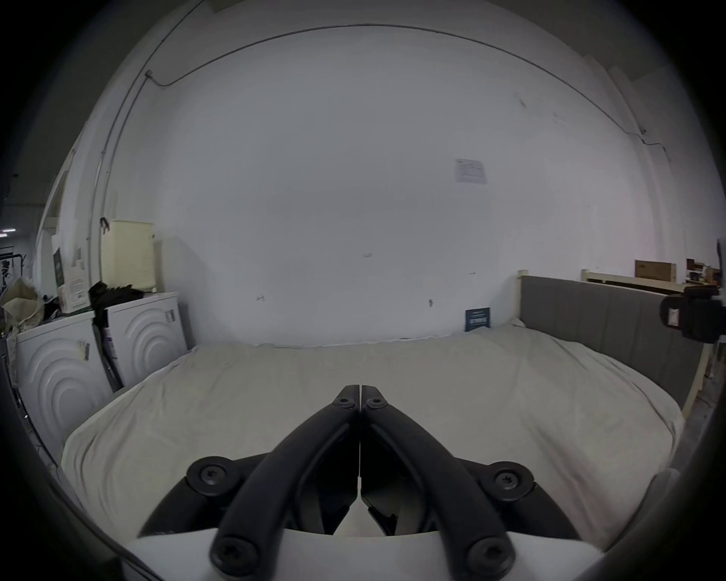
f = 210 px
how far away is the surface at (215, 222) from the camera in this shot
44.1 inches
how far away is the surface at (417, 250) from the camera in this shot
45.4 inches
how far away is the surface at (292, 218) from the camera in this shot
44.2 inches
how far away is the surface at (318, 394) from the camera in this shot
25.0 inches
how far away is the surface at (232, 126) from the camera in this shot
40.1 inches
